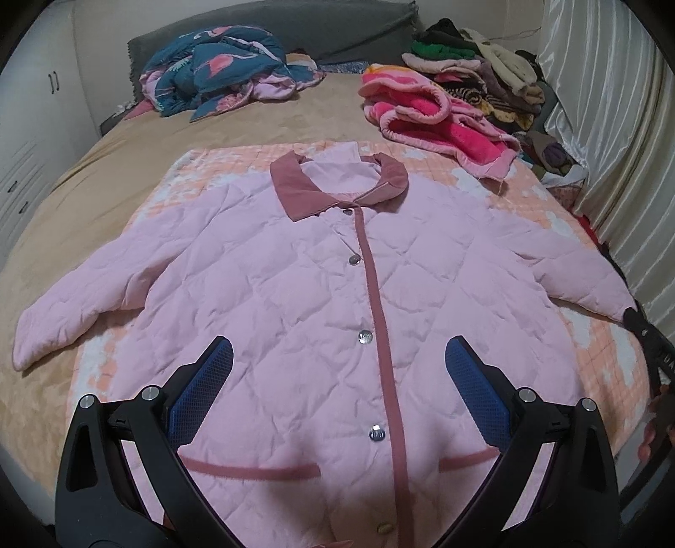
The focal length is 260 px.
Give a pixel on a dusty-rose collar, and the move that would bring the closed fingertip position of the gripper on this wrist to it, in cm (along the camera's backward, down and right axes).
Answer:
(291,185), offset (-25.4, -16.4, -7.0)

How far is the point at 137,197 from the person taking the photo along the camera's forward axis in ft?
1.488

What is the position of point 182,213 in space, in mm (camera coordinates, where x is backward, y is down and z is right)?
(-354, -88, -245)

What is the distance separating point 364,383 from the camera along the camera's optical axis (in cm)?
21.7

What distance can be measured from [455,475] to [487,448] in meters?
0.040

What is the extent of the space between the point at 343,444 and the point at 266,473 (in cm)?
7.0

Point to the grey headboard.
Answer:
[295,30]

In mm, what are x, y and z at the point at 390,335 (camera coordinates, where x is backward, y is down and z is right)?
(-249, 67, 53)

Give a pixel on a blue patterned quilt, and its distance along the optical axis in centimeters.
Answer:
(220,68), 72.2 centimeters

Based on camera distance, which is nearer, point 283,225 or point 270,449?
point 270,449

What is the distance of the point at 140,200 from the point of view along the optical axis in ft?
1.459

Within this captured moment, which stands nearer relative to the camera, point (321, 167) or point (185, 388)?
point (185, 388)

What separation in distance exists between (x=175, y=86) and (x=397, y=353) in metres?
1.429

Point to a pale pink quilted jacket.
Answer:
(320, 287)

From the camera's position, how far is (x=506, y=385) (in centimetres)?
6.9

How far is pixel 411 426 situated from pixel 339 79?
150.6cm

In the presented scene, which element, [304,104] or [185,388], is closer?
[185,388]

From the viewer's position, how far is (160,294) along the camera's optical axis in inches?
10.19

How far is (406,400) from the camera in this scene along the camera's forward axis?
205 millimetres

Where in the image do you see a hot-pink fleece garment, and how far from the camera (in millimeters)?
(434, 113), 552 millimeters

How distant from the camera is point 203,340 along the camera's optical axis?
236mm

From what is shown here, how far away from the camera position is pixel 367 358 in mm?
234
